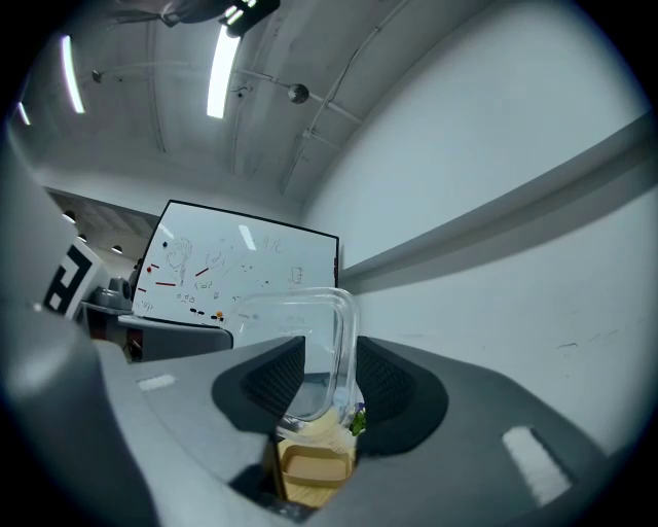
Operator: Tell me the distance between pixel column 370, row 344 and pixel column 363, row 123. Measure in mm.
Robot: about 1922 mm
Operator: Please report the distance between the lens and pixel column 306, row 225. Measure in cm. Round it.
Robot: about 216 cm
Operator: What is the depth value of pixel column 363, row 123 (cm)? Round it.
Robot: about 129 cm
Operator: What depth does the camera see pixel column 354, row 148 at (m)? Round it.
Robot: about 1.34 m
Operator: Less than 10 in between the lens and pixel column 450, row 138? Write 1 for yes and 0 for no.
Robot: 0
